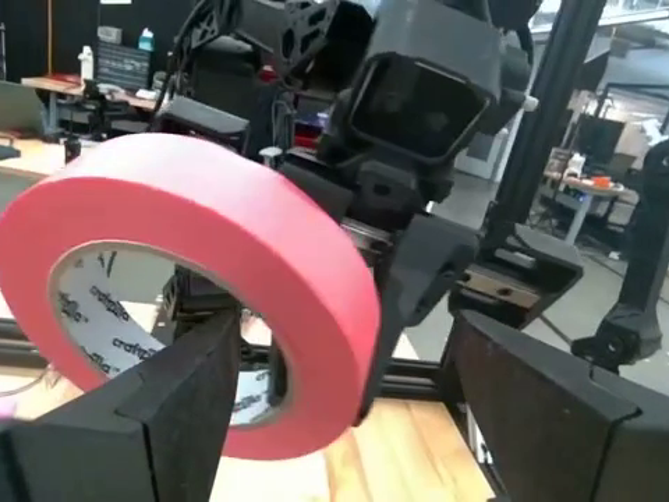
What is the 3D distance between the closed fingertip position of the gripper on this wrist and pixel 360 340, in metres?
0.005

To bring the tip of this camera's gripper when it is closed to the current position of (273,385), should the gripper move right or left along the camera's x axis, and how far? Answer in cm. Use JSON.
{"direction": "left", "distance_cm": 2.3}

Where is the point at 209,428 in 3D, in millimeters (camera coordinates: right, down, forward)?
(-23, 33, 81)

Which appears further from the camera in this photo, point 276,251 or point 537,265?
point 537,265

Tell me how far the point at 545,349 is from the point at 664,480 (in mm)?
32

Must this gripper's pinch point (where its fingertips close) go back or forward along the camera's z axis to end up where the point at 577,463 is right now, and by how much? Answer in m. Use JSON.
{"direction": "back", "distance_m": 0.042}

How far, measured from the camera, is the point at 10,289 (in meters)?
0.131

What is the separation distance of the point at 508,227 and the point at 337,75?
0.145 meters

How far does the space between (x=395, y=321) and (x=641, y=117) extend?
17.597 feet

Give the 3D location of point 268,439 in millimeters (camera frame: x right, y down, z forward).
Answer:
(-21, 61, 143)

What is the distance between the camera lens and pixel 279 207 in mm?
108

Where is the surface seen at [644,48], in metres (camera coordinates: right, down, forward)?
(2.904, -1.904, 4.377)

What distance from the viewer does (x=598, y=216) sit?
14.869 feet

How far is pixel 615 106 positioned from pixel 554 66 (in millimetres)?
4915

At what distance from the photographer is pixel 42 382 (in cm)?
51.7

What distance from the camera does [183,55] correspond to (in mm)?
462

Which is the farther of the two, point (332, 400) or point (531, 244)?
point (531, 244)

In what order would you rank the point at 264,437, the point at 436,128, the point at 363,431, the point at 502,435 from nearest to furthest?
the point at 502,435 < the point at 264,437 < the point at 436,128 < the point at 363,431

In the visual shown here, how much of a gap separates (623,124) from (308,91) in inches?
205.25

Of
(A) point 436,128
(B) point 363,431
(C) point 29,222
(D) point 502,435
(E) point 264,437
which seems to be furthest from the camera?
(B) point 363,431

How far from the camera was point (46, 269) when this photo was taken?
123mm

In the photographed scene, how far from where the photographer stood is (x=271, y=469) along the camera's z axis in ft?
1.581

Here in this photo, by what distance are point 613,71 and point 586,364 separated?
5452 mm

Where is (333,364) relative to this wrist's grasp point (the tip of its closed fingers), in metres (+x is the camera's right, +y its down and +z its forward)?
(-0.004, 0.009, 0.005)

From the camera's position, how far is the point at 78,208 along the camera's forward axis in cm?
10.8

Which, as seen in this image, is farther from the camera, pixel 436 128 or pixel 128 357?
pixel 436 128

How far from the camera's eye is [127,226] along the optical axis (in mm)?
107
